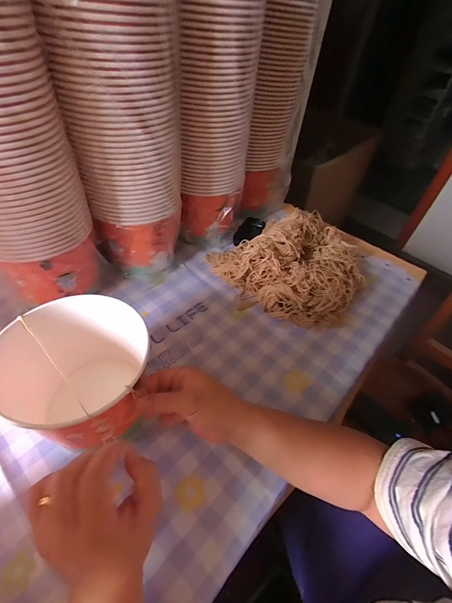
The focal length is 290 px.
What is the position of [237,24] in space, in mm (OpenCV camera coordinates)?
(16, -377, 397)

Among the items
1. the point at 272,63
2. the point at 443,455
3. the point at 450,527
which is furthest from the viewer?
the point at 272,63

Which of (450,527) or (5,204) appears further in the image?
(5,204)

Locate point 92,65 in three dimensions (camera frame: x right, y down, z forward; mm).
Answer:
(-149, -263, 325)

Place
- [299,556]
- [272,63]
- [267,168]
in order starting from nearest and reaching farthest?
1. [299,556]
2. [272,63]
3. [267,168]

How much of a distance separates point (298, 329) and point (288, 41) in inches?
20.41

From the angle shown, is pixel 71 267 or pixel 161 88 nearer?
pixel 161 88

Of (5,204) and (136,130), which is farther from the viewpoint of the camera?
(136,130)

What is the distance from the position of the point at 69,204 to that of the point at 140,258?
168 millimetres

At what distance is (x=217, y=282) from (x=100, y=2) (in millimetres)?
412

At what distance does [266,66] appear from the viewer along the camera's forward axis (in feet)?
1.840

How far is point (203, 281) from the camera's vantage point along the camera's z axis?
595 millimetres

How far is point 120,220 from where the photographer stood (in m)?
0.469

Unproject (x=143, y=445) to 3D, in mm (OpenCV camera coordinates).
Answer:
(-106, 185, 376)

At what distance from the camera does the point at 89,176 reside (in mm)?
419

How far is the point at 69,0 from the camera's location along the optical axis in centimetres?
28.4

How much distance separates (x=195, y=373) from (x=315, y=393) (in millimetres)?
216

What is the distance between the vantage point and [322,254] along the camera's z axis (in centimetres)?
62.5

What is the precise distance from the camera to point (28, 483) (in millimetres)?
338

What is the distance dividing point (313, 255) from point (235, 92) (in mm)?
335

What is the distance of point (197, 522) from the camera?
0.332m

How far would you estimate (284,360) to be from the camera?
481 mm

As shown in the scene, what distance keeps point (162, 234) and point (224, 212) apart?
154mm
